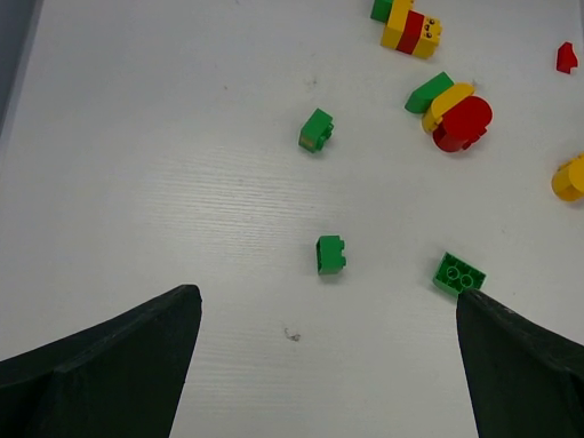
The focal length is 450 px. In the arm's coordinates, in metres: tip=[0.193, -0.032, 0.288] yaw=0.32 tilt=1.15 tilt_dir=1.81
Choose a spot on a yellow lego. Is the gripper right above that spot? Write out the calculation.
Yellow lego: at (456, 92)
Going straight down, the gripper lands at: (282, 338)
Gap right in the image ≈ 0.172 m
Gap up in the image ≈ 0.258 m
Image right, in the arm's axes = (cos(yaw), sin(yaw)) = (cos(0.32), sin(0.32)) = (0.949, 0.315)
Image up, in the arm's axes = (-sin(yaw), cos(yaw)) = (-0.315, 0.949)
Move = gap right × image right + gap up × image up = 0.172 × (0.949, 0.315) + 0.258 × (-0.315, 0.949) = (0.082, 0.299) m
Goal = tip + move = (0.193, -0.032) + (0.082, 0.299) = (0.275, 0.267) m
Distance to move = √(0.082² + 0.299²) = 0.310 m
Lined up (within 0.02 m)? 0.310 ≥ 0.02, so no
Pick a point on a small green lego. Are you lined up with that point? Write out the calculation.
Small green lego: at (454, 277)
Going straight down, the gripper lands at: (282, 338)
Gap right in the image ≈ 0.164 m
Gap up in the image ≈ 0.060 m
Image right, in the arm's axes = (cos(yaw), sin(yaw)) = (cos(0.32), sin(0.32)) = (0.949, 0.315)
Image up, in the arm's axes = (-sin(yaw), cos(yaw)) = (-0.315, 0.949)
Move = gap right × image right + gap up × image up = 0.164 × (0.949, 0.315) + 0.060 × (-0.315, 0.949) = (0.137, 0.109) m
Goal = tip + move = (0.193, -0.032) + (0.137, 0.109) = (0.330, 0.077) m
Distance to move = √(0.137² + 0.109²) = 0.175 m
Lined up (within 0.02 m)? 0.175 ≥ 0.02, so no
